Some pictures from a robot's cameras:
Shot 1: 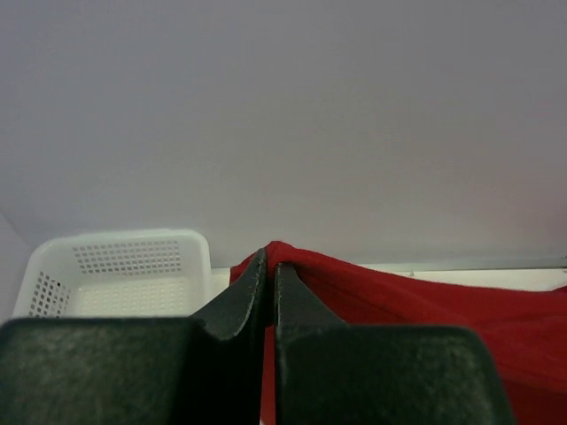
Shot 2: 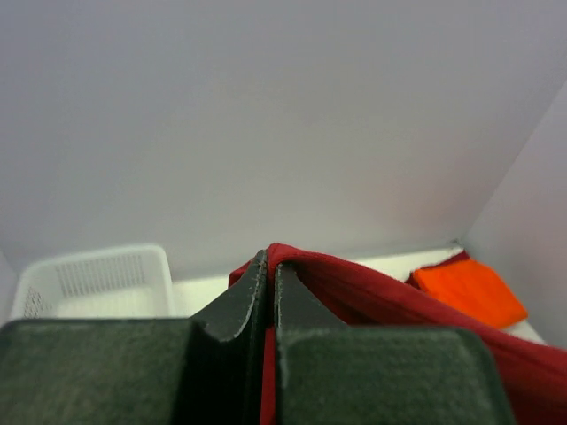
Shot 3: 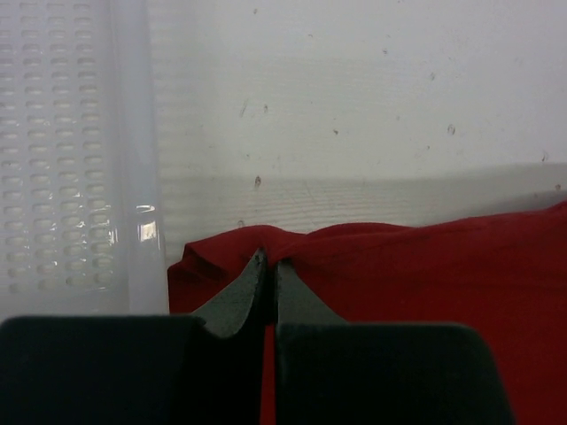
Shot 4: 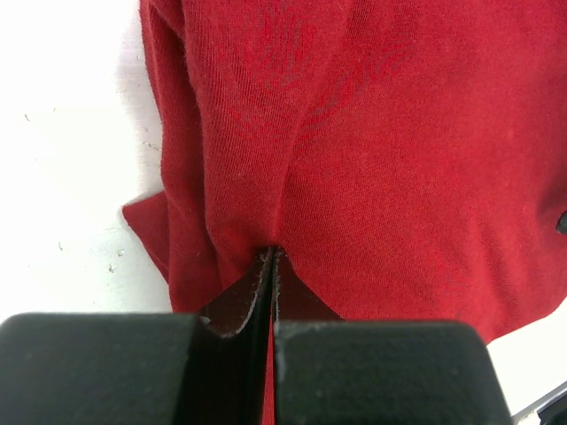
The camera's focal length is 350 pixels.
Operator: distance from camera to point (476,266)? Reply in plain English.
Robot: The distance from the camera to point (476,266) is 7.6 inches.
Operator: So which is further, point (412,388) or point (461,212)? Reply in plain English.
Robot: Comparing point (461,212) and point (412,388), the more distant object is point (461,212).
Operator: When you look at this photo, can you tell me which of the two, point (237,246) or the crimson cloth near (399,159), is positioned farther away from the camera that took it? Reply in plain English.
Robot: Between the crimson cloth near (399,159) and point (237,246), the one that lies farther from the camera is the crimson cloth near (399,159).
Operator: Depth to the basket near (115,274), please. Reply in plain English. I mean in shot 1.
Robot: The distance from the camera to the basket near (115,274) comes out to 24.2 inches.
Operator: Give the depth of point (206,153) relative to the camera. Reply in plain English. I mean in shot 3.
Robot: From the lens, point (206,153) is about 9.4 inches away.
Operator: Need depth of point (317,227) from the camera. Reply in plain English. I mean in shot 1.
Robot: Seen from the camera, point (317,227) lies at a depth of 24.3 inches.
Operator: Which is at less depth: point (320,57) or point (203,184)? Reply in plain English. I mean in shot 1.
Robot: The nearer to the camera, of point (320,57) and point (203,184), is point (320,57).
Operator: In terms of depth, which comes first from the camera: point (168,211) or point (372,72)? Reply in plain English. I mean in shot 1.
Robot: Of point (168,211) and point (372,72), the one in front from the camera's view is point (372,72).
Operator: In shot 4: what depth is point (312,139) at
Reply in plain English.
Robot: Looking through the camera, point (312,139) is about 5.1 inches away.
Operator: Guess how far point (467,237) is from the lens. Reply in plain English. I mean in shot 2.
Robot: Looking through the camera, point (467,237) is about 43.3 inches away.
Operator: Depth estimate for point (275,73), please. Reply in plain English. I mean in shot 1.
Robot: From where the picture was taken, point (275,73) is about 14.7 inches away.
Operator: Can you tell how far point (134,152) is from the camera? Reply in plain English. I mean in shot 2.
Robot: The distance from the camera to point (134,152) comes out to 23.9 inches.
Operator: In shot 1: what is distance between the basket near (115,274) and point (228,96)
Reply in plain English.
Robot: Going straight from the basket near (115,274) to point (228,96) covers 16.1 inches.
